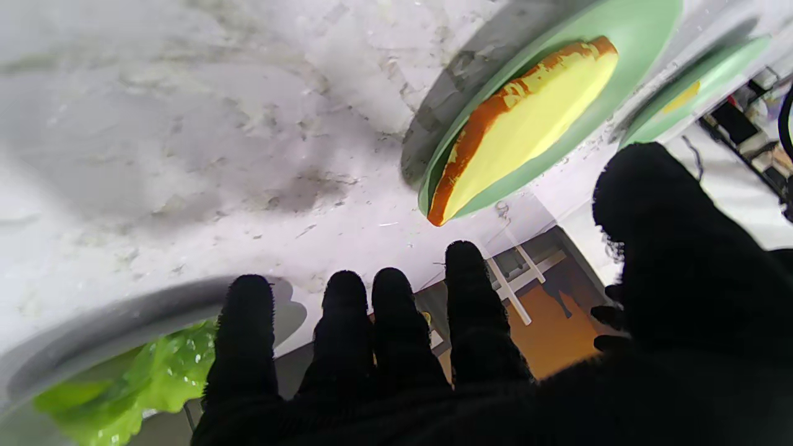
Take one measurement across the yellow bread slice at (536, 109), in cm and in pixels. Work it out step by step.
True size ≈ 12.4 cm
Opposite edges: (437, 185), (615, 49)
Apparent size = √((615 − 437)² + (185 − 49)²) = 224 px
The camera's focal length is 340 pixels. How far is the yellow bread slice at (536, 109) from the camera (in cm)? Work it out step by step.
Depth = focal length × true size ÷ apparent size = 340 × 12.4 ÷ 224 = 18.8 cm
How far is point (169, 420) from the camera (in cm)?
37.9
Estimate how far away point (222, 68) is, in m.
0.097
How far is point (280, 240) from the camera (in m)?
0.198
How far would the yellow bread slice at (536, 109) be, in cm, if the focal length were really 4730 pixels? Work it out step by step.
Depth = focal length × true size ÷ apparent size = 4730 × 12.4 ÷ 224 = 261.8 cm
